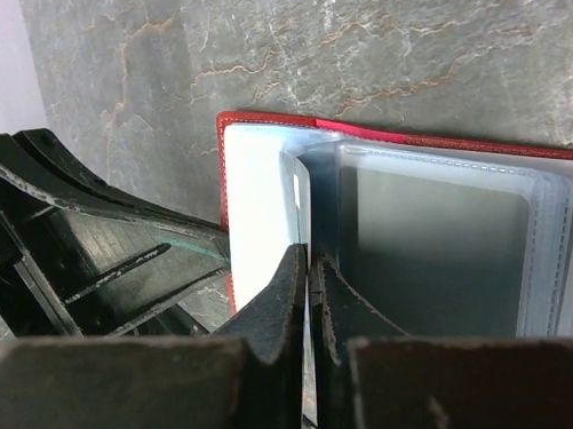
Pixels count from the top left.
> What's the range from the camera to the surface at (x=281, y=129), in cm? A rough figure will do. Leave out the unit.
16
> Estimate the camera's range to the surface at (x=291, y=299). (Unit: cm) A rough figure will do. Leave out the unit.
10
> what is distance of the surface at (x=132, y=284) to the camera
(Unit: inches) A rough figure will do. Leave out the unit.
8
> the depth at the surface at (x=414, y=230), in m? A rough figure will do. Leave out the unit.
0.13
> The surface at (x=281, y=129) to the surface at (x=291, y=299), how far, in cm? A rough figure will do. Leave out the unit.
8
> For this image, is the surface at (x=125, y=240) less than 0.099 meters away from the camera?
nope
